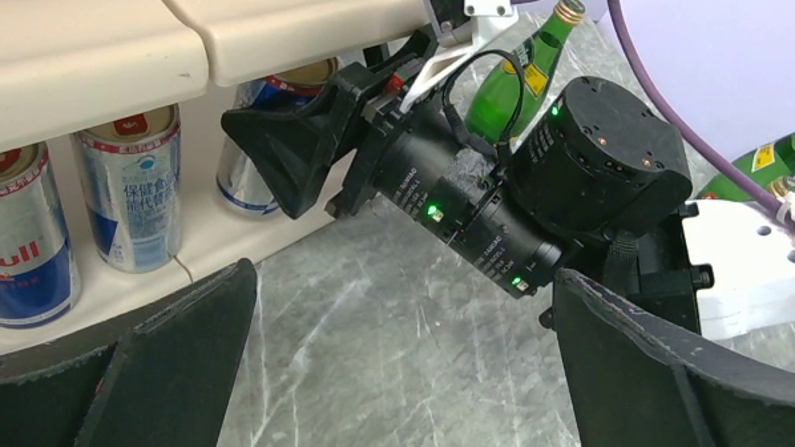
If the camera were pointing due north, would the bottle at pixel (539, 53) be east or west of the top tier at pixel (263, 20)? east
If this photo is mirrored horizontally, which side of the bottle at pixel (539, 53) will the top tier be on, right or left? right
